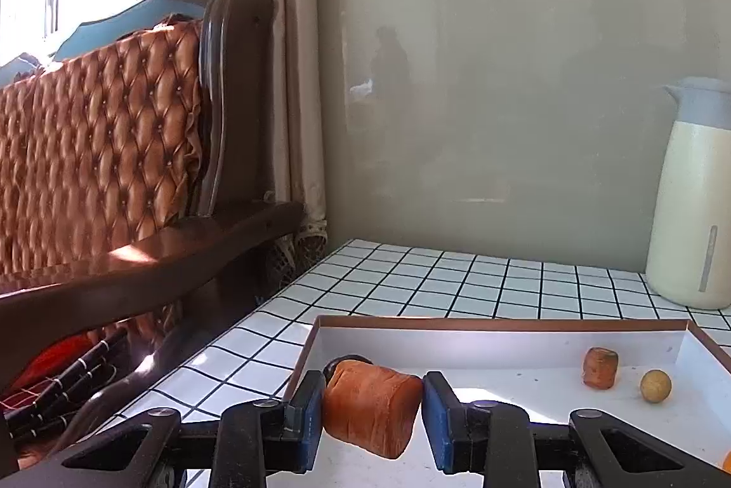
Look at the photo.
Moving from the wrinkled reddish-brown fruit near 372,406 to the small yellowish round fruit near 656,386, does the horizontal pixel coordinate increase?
yes
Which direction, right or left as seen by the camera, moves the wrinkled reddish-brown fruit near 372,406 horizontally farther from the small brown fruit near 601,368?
left
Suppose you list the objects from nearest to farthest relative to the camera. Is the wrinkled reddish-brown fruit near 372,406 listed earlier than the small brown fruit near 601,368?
yes
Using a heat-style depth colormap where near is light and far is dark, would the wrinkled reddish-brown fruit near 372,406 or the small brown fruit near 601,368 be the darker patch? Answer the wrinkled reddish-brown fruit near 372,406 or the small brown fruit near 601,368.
the small brown fruit
